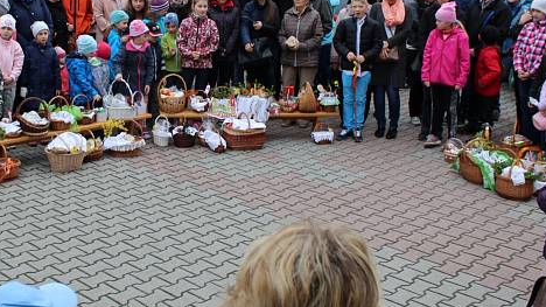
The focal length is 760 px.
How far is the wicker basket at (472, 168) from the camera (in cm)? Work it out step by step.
Edge pixels: (459, 154), (482, 184)
True size ≈ 44.2 cm
Apparent size = √((482 − 459)² + (184 − 154)²) = 38 px
Distance from the camera = focal length × true size ÷ apparent size = 760 × 44.2 ÷ 38 = 884.0 cm
